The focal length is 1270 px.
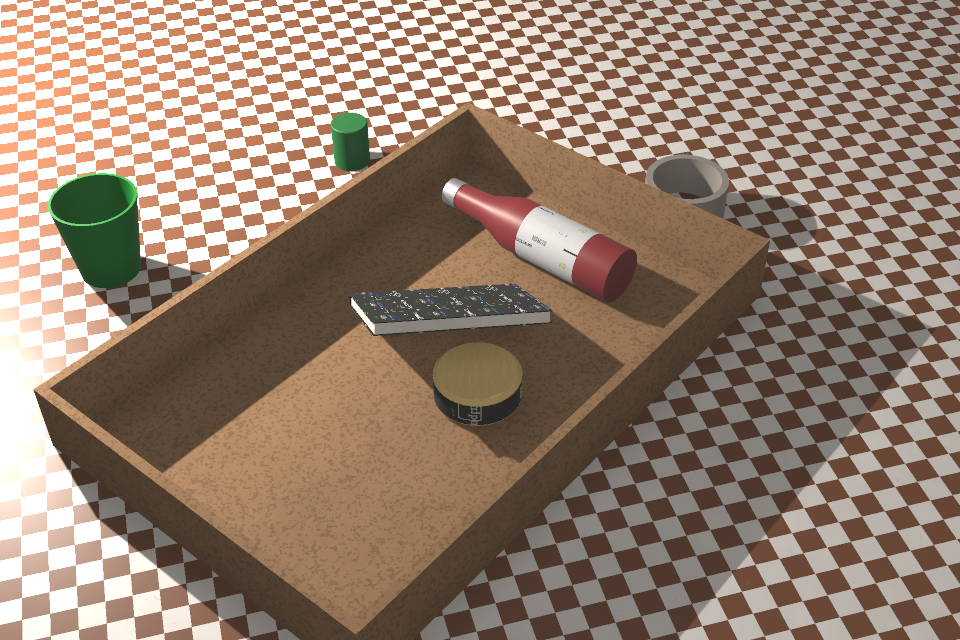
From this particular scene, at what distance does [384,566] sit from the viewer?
1074 mm

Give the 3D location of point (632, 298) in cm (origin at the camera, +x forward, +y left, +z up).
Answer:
(132.3, -15.9, 2.2)

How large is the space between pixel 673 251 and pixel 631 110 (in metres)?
0.294

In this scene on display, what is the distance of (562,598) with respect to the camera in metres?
1.052

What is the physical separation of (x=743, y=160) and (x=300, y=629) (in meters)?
0.803

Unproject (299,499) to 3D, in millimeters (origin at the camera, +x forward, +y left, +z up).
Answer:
(1129, 161, -160)

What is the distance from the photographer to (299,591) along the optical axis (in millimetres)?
970

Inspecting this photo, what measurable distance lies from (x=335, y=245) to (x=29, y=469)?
0.397 m

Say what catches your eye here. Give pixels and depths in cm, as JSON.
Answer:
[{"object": "cylinder", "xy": [350, 141], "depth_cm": 146.8}, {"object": "book", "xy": [447, 309], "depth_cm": 121.5}]

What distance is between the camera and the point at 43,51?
1.705 metres

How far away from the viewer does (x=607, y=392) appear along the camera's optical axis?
112.3 centimetres

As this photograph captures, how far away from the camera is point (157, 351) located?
4.014ft

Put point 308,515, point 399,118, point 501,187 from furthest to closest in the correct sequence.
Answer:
point 399,118
point 501,187
point 308,515

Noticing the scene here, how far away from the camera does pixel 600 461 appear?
116.2 cm

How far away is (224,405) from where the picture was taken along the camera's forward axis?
1214 mm

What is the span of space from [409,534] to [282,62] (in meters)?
0.809

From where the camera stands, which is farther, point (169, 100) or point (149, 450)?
point (169, 100)

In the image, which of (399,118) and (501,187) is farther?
(399,118)
